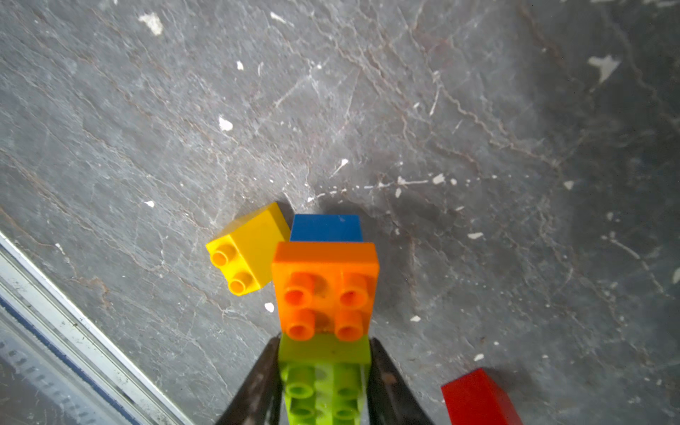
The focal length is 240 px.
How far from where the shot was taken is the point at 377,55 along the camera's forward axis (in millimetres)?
105

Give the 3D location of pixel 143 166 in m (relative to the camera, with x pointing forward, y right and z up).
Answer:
(0.141, -0.108, 0.026)

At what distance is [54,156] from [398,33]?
8.19 inches

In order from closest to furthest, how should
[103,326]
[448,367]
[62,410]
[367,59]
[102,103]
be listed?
1. [367,59]
2. [102,103]
3. [448,367]
4. [103,326]
5. [62,410]

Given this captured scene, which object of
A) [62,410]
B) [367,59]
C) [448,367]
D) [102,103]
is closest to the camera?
[367,59]

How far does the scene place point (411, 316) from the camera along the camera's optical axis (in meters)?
0.153

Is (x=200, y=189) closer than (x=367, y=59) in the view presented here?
No

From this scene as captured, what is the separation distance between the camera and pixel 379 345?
0.287ft

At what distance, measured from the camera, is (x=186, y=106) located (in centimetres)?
12.5

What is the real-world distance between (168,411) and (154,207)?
0.668 feet

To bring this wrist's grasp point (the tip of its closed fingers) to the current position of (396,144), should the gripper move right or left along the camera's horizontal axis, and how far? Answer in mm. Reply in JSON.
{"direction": "right", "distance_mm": 34}

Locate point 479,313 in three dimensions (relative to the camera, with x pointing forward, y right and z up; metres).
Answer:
(0.145, 0.093, -0.057)

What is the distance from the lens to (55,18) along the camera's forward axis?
11.9 cm

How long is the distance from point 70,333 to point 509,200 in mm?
343

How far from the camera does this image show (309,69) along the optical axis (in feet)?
0.365

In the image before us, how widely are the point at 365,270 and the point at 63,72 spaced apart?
184mm

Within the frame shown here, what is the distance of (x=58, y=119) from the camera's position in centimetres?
13.8

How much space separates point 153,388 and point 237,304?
0.142m

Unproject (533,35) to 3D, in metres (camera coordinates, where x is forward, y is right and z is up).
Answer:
(0.096, 0.083, 0.067)

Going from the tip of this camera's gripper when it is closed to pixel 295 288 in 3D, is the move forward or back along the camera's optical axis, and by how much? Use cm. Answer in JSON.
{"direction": "back", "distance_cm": 2.1}

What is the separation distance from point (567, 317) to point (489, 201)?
8.6 cm

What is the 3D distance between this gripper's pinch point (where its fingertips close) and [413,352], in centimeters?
9.7

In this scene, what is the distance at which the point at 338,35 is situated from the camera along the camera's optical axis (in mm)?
105

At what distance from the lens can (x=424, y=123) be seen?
4.43 inches

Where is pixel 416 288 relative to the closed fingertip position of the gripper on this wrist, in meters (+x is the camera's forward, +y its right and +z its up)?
(0.049, 0.054, 0.008)

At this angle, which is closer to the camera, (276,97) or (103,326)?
(276,97)
